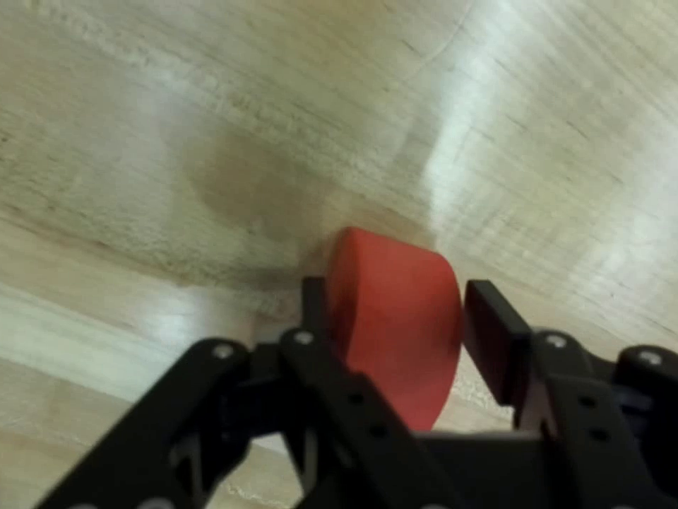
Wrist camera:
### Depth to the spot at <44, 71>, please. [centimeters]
13.7

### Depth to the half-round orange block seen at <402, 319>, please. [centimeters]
15.2

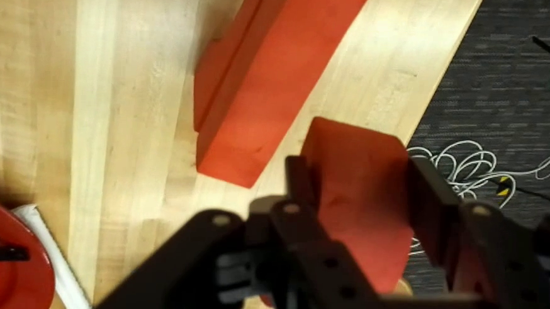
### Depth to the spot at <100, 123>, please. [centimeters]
36.3

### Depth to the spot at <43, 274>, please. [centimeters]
42.1

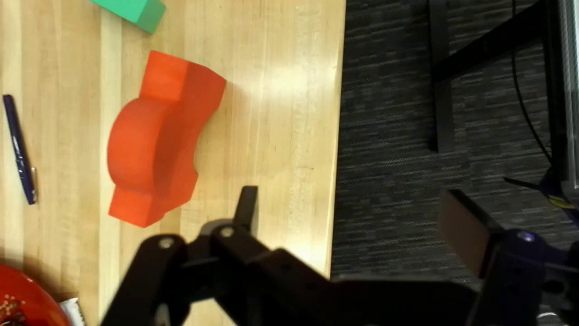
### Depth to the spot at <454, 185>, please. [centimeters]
133.3

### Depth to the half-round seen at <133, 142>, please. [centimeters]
27.8

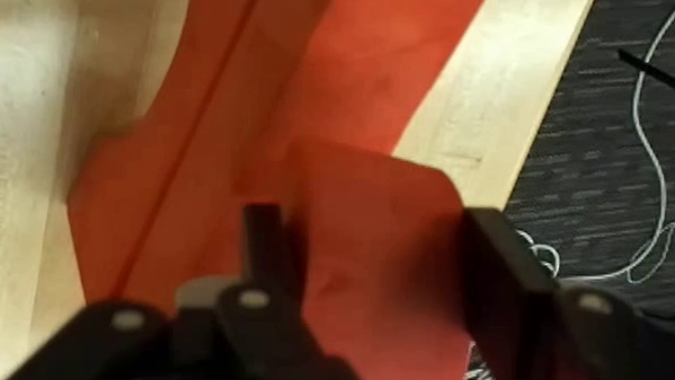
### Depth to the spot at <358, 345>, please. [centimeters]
15.7

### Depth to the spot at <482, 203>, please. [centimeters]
38.6

